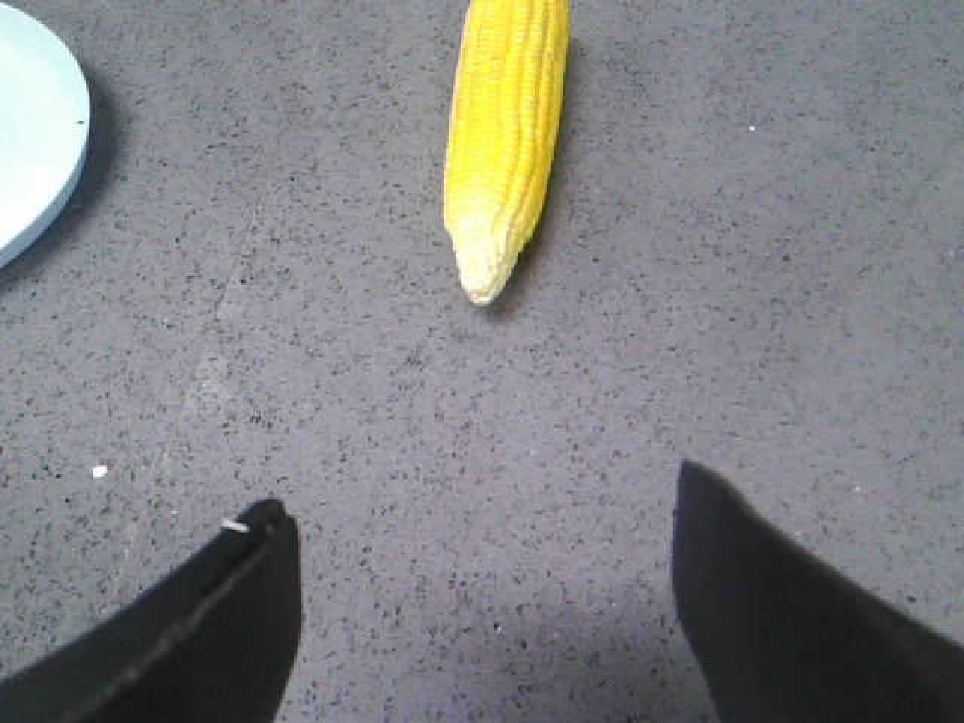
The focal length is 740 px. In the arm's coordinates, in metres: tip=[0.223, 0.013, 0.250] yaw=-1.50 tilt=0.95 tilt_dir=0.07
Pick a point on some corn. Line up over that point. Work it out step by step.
Corn: at (506, 98)
Going straight down, the gripper lands at: (496, 698)
Error right in the image ≈ 0.010 m
Error up in the image ≈ 0.221 m
Image right, in the arm's axes = (cos(yaw), sin(yaw)) = (cos(-1.50), sin(-1.50)) = (0.071, -0.997)
Image up, in the arm's axes = (-sin(yaw), cos(yaw)) = (0.997, 0.071)
Move = error right × image right + error up × image up = 0.010 × (0.071, -0.997) + 0.221 × (0.997, 0.071) = (0.221, 0.006) m
New position = tip + move = (0.223, 0.013) + (0.221, 0.006) = (0.444, 0.019) m
Length of the move = √(0.221² + 0.006²) = 0.221 m
Lined up already (within 0.02 m)? 0.221 ≥ 0.02, so no
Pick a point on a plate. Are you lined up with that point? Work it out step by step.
Plate: at (45, 101)
Going straight down, the gripper lands at: (496, 698)
Error right in the image ≈ -0.211 m
Error up in the image ≈ 0.262 m
Image right, in the arm's axes = (cos(yaw), sin(yaw)) = (cos(-1.50), sin(-1.50)) = (0.071, -0.997)
Image up, in the arm's axes = (-sin(yaw), cos(yaw)) = (0.997, 0.071)
Move = error right × image right + error up × image up = -0.211 × (0.071, -0.997) + 0.262 × (0.997, 0.071) = (0.246, 0.229) m
New position = tip + move = (0.223, 0.013) + (0.246, 0.229) = (0.469, 0.242) m
Length of the move = √(0.246² + 0.229²) = 0.336 m
Lined up (within 0.02 m)? 0.336 ≥ 0.02, so no
